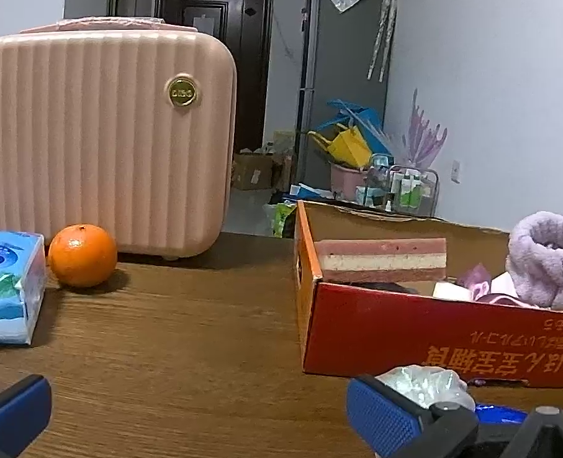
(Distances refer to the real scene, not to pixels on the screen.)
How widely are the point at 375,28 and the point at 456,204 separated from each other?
5.097 ft

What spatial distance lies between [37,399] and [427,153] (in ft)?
7.523

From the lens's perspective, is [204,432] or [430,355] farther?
[430,355]

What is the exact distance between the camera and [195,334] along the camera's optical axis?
35.0 cm

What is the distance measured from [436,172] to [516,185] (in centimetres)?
70.4

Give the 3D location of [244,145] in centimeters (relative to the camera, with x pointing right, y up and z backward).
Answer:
(-37.3, 87.9, -485.6)

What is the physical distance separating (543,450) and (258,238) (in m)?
0.510

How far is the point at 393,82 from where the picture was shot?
9.295ft

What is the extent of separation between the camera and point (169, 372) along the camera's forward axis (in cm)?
29.7

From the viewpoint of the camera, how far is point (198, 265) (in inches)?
18.98

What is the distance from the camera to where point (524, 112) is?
53.52 inches

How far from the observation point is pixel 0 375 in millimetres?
254

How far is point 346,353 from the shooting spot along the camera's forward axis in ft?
1.021

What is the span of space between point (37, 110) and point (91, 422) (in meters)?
0.317

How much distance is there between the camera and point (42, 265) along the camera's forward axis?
1.173 ft

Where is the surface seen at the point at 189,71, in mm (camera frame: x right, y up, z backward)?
(-82, 149, -412)

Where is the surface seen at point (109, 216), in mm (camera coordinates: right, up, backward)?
(-172, 14, -445)

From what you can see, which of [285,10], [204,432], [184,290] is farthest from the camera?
[285,10]

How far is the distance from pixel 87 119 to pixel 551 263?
43.5 cm

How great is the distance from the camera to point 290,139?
4.508 meters

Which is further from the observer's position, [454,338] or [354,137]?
[354,137]

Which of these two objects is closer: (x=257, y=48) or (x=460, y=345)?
(x=460, y=345)

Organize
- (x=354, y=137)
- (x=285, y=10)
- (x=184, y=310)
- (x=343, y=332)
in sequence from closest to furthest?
1. (x=343, y=332)
2. (x=184, y=310)
3. (x=354, y=137)
4. (x=285, y=10)
